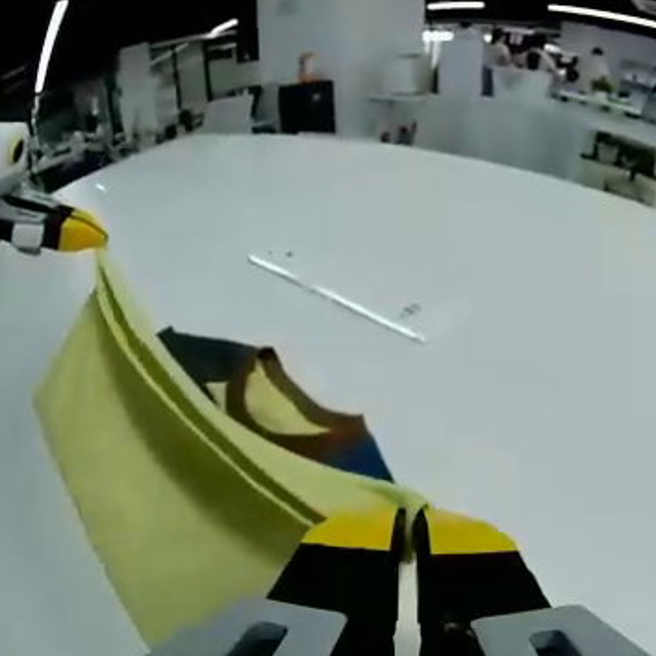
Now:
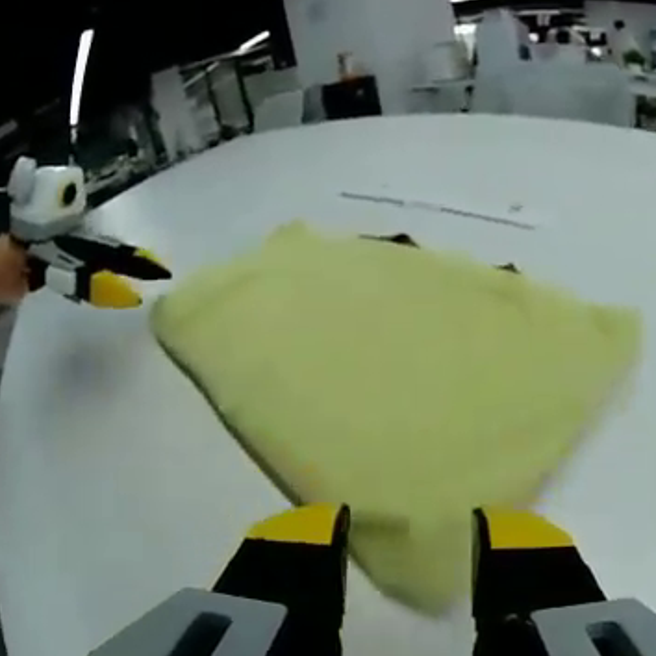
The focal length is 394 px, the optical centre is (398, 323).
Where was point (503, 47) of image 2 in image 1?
[466, 67]
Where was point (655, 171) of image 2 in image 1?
[587, 253]
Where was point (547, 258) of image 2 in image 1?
[426, 390]
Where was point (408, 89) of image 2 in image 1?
[365, 98]
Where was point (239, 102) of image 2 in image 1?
[202, 87]
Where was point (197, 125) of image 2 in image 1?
[157, 105]
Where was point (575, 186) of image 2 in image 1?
[490, 274]
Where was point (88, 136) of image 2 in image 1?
[50, 106]
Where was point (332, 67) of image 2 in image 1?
[293, 67]
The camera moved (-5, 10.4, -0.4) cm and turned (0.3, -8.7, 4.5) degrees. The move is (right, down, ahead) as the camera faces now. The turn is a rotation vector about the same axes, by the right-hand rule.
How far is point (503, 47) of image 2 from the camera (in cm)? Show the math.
Match in image 1: (466, 67)
Lens distortion: too large to triangulate
Estimated depth ≈ 187.0 cm
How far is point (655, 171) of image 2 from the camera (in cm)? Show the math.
Match in image 1: (587, 253)
Lens distortion: too large to triangulate
Estimated depth ≈ 44.9 cm
